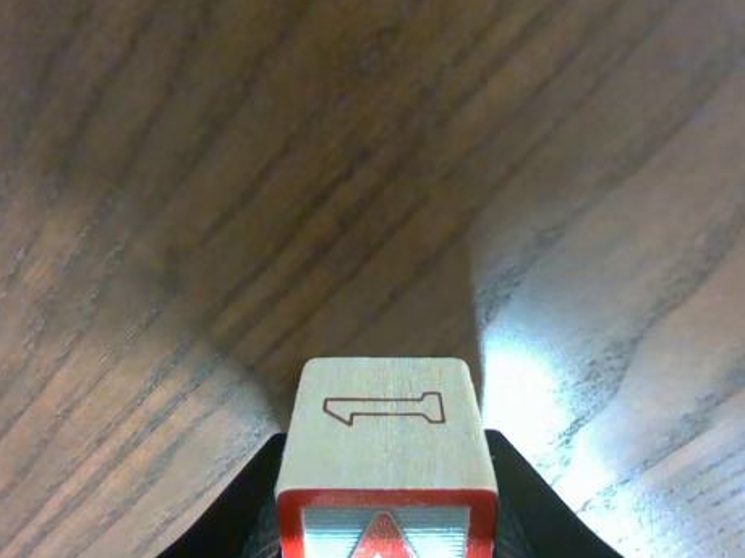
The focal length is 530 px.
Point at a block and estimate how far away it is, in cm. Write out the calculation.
Position in the image: (386, 486)
Opposite edges: (282, 465), (491, 465)
Apparent span = 491 − 282 = 209 px
Actual span ≈ 2.8 cm
Depth = focal length × actual span / apparent span = 530 × 2.8 / 209 = 7.1 cm
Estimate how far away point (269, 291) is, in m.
0.090
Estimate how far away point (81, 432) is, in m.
0.104
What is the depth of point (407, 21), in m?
0.072
